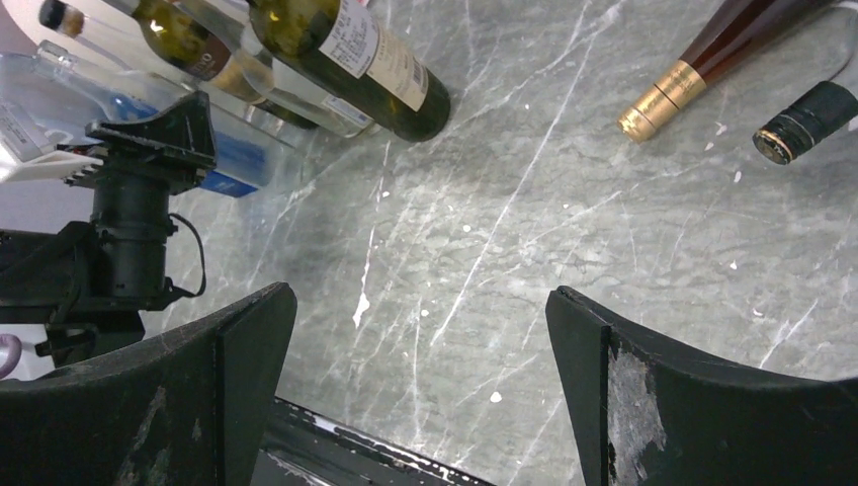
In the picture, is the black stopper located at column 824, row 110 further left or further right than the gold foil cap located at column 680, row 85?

right

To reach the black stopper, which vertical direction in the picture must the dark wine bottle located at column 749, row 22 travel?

down

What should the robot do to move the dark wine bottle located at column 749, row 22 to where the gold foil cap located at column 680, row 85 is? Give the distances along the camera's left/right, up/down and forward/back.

left: 3.7 centimeters / down: 3.7 centimeters / forward: 2.1 centimeters

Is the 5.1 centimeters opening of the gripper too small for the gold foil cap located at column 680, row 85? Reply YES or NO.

NO

